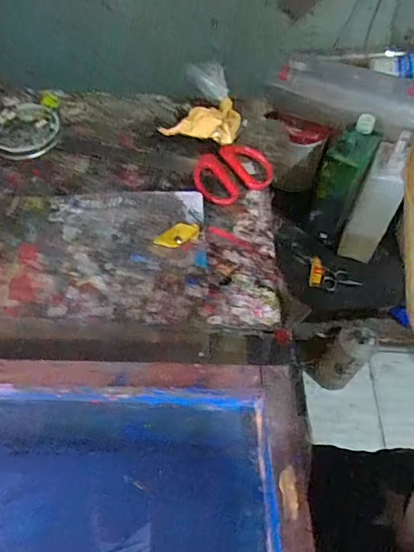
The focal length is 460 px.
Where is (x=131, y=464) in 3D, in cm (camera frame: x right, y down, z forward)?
(-6.8, 16.9, 40.0)

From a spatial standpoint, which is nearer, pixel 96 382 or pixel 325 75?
pixel 96 382

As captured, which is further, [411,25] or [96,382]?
[411,25]

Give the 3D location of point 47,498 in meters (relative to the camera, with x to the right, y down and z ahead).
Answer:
(-0.138, 0.193, 0.379)

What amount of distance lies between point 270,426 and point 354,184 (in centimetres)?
53.4

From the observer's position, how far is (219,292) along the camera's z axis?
0.510 meters

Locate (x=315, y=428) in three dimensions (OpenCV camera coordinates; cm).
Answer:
(25.2, 35.6, 106.6)

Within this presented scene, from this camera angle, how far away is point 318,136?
0.883 meters

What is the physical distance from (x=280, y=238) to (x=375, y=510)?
58.9 cm

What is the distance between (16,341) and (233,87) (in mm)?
1028

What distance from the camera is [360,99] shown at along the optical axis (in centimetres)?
83.4

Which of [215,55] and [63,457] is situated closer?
[63,457]

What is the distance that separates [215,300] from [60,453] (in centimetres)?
22.0

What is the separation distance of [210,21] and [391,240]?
2.092 feet

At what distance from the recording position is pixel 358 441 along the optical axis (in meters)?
1.044

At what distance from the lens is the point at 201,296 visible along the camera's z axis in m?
0.505

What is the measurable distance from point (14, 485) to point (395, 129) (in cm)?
79.2

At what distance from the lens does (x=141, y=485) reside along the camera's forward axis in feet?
1.283

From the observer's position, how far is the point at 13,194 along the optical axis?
0.588 meters

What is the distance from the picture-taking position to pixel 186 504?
38.4 centimetres

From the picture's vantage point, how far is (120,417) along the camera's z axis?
1.375ft

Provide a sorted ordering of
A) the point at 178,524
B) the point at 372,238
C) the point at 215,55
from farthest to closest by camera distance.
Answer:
1. the point at 215,55
2. the point at 372,238
3. the point at 178,524

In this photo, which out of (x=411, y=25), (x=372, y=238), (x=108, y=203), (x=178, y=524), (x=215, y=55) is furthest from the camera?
(x=215, y=55)
